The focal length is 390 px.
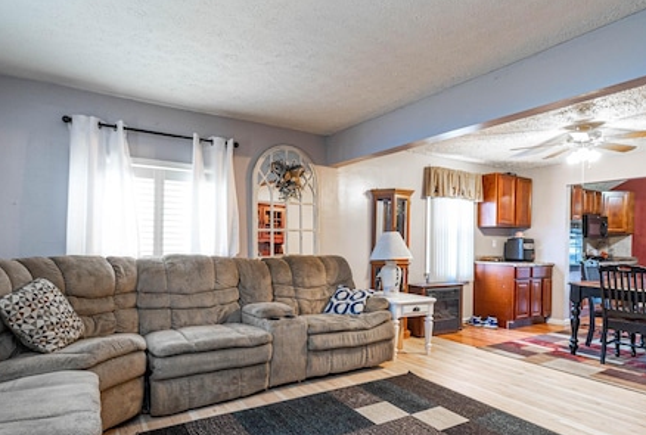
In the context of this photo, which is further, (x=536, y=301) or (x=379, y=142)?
(x=536, y=301)

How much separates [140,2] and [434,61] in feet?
6.55

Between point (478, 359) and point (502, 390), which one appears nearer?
point (502, 390)

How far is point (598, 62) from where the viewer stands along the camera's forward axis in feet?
8.66

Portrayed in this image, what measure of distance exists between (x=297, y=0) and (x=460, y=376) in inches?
127

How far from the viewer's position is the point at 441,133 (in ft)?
11.9

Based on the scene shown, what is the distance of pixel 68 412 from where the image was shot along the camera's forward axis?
59.2 inches

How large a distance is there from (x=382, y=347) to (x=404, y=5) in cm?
283

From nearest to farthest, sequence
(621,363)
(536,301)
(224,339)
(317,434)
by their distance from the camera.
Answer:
(317,434) < (224,339) < (621,363) < (536,301)

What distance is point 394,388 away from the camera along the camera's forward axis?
3.19 m

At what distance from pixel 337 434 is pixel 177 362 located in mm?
1184

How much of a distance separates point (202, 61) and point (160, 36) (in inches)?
15.5

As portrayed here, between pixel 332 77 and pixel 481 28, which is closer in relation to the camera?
pixel 481 28

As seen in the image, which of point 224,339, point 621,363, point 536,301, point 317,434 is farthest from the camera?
point 536,301

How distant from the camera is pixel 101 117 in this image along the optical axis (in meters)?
3.44

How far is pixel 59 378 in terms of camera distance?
1896 millimetres

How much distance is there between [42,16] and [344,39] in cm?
183

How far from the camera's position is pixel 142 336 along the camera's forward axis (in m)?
2.79

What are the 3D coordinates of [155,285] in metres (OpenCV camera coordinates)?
(-1.43, 0.58, 3.15)

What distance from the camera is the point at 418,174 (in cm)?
570

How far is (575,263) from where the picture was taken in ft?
20.6

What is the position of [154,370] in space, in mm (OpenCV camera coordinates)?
(-1181, 1074, 2535)

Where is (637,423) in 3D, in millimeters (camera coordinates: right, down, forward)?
(2101, 1404, 2704)
